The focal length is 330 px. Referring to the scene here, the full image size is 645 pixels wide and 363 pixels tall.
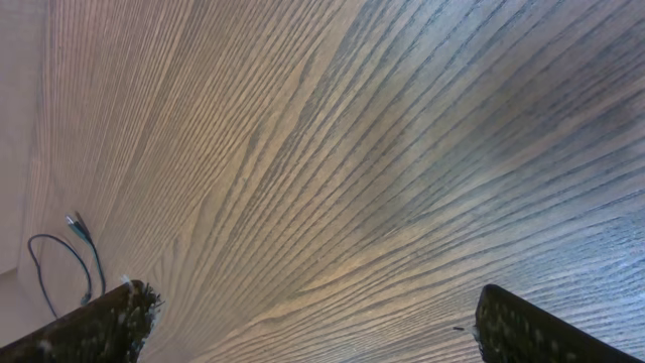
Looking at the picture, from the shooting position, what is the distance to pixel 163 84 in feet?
0.922

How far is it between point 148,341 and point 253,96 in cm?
45.4

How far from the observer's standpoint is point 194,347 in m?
0.425

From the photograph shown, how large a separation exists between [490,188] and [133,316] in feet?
0.571

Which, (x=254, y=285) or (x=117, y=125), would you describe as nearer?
(x=254, y=285)

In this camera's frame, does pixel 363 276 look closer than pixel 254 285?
Yes

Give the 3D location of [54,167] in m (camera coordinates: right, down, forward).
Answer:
(-0.366, -0.016, 0.448)

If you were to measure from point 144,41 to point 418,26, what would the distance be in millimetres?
229

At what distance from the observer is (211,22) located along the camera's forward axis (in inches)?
9.23

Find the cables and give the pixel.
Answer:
(82, 240)

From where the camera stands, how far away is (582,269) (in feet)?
0.560

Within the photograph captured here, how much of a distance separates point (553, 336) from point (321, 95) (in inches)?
6.86

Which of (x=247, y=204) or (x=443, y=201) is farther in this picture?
(x=247, y=204)

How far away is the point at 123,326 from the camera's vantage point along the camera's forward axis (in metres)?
0.078

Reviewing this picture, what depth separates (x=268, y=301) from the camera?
0.312 metres

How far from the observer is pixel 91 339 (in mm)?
67

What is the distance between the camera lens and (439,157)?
0.188m

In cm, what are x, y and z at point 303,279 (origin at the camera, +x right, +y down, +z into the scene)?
(-1.3, 8.5, 27.8)
